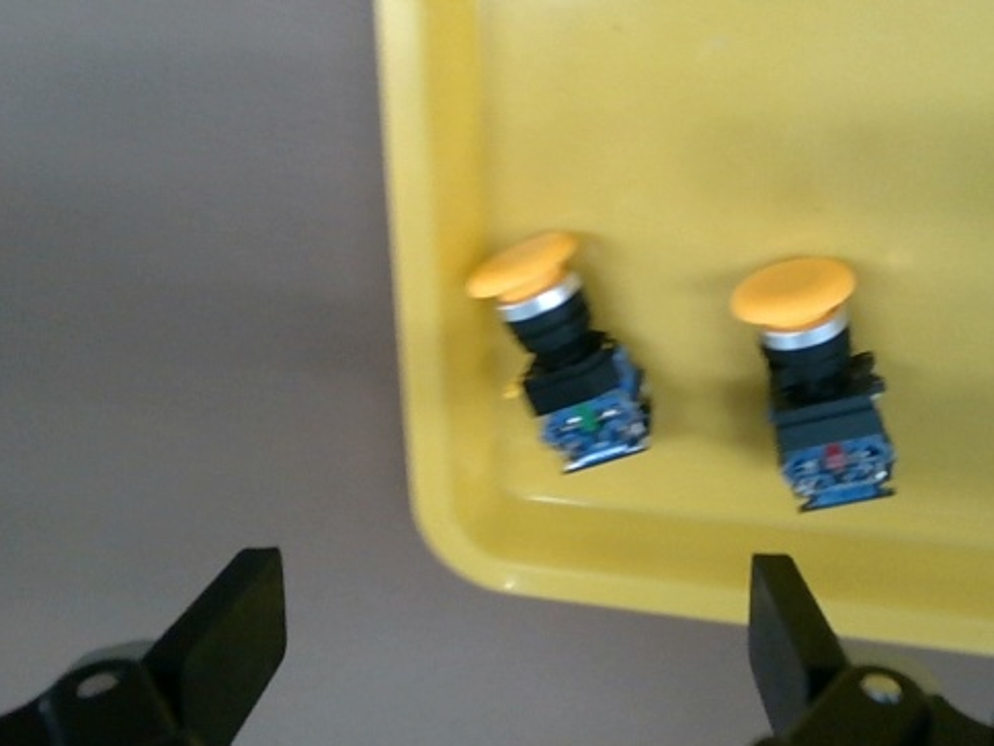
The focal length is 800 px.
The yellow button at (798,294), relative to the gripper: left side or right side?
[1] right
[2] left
[1] right
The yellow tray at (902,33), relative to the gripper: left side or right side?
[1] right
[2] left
[1] right
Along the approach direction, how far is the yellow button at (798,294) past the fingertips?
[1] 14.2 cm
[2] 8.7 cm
[2] 8.7 cm
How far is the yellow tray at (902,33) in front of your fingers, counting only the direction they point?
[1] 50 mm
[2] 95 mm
[2] 95 mm
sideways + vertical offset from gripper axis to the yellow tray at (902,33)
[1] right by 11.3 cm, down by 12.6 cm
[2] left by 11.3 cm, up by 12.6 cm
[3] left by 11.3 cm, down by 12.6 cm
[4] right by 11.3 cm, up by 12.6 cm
[4] right by 11.3 cm, up by 12.6 cm
